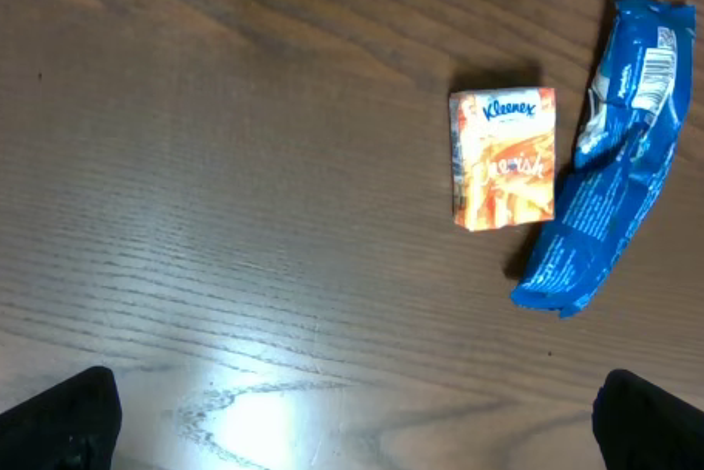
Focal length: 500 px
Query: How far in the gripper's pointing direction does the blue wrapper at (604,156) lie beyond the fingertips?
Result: Estimated 20.3 centimeters.
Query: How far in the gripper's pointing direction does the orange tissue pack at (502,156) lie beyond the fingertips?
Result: Estimated 18.2 centimeters.
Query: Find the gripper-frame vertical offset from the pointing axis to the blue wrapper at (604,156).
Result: The gripper should go 2.2 centimeters down.
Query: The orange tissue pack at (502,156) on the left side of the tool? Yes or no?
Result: No
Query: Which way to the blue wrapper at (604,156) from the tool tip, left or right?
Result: Right, no doubt.
